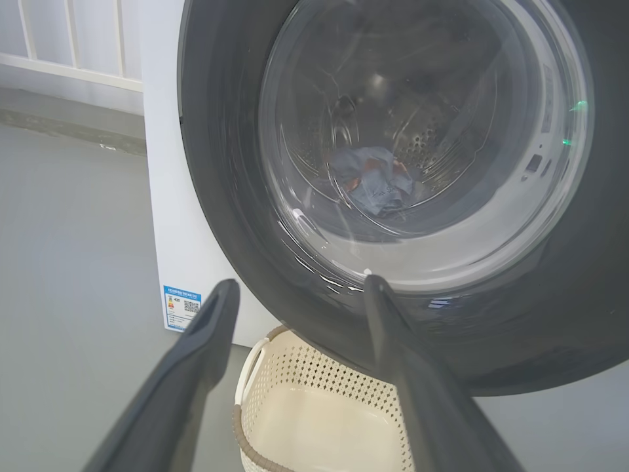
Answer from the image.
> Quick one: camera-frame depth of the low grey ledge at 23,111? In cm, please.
101.4 centimeters
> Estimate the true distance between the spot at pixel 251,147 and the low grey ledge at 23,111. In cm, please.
116.6 centimeters
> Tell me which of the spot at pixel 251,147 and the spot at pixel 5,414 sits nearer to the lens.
the spot at pixel 251,147
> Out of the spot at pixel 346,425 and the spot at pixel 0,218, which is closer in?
the spot at pixel 346,425
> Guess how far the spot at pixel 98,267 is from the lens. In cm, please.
66.9 centimeters
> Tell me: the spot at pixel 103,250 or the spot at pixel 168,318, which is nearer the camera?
the spot at pixel 168,318
